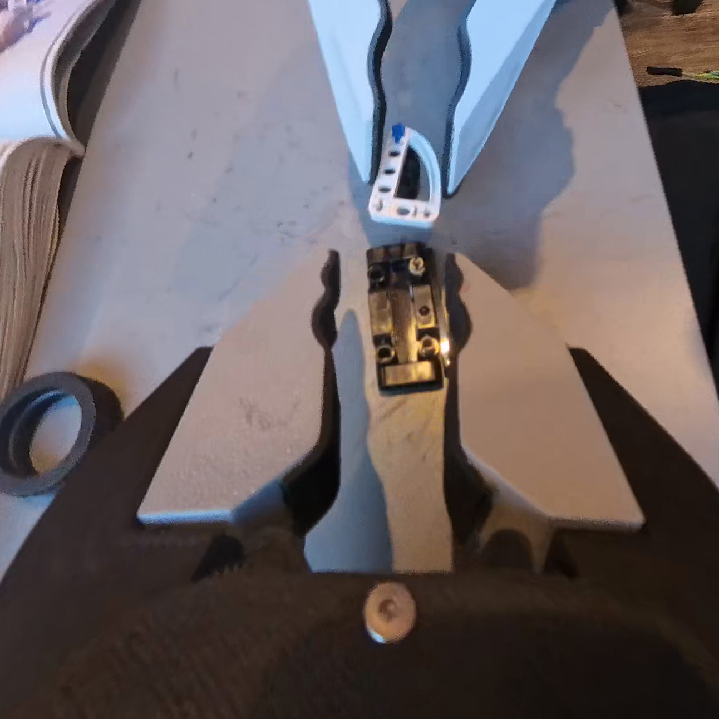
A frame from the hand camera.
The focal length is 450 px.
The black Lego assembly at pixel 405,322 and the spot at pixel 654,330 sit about 9.0 cm from each other.
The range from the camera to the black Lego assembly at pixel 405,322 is 16.6 cm.
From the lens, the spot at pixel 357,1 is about 11.5 cm away.
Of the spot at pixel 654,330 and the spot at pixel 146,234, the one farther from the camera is the spot at pixel 146,234.
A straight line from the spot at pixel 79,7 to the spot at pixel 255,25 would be 8.7 cm long.
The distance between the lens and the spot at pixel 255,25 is 23.2 cm.
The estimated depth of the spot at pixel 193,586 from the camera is 5.8 cm.
